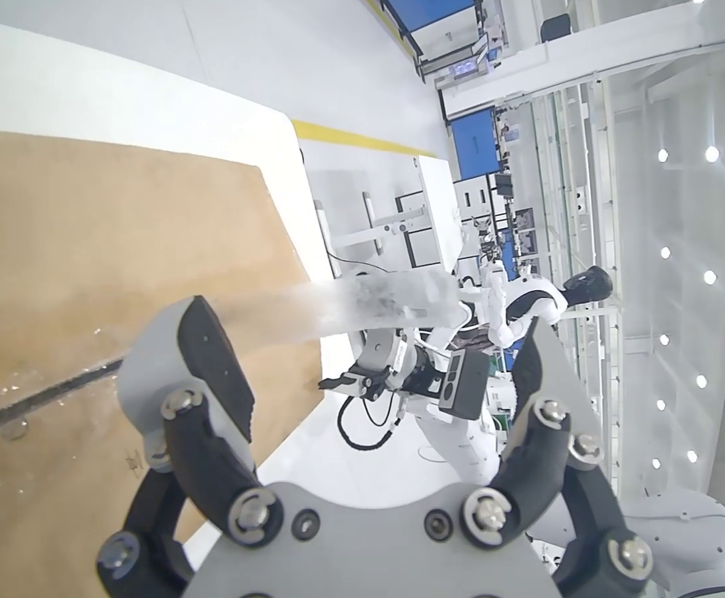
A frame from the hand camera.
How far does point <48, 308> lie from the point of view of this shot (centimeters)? 14.5 centimeters.
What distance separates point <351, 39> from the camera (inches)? 104.6 inches from the camera.
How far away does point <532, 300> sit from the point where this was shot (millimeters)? Close to 1666 millimeters.
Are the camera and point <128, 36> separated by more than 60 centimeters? Yes
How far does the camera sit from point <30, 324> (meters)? 0.138 meters.
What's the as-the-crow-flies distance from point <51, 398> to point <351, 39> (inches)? ~133.7 inches
